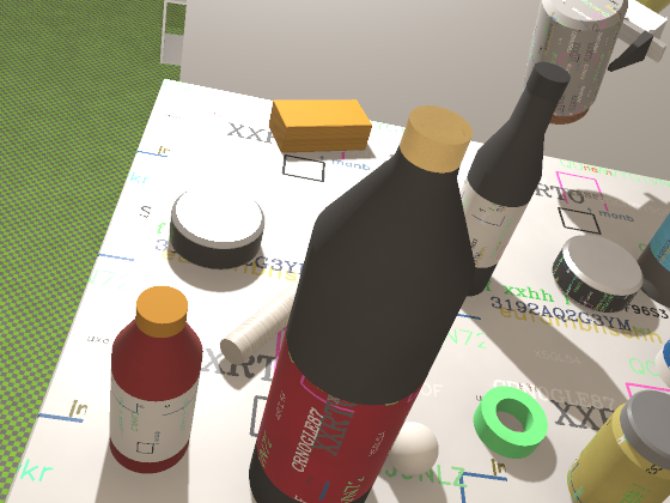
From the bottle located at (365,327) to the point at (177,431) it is 195 millimeters.
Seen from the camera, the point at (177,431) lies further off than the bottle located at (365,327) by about 130 millimeters.
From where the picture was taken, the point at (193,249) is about 653 millimeters away.
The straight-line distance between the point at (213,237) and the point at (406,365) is 306 millimeters.
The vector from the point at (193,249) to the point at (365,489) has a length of 268 millimeters.
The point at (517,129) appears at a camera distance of 608 millimeters.
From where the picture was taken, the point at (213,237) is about 650 millimeters away.
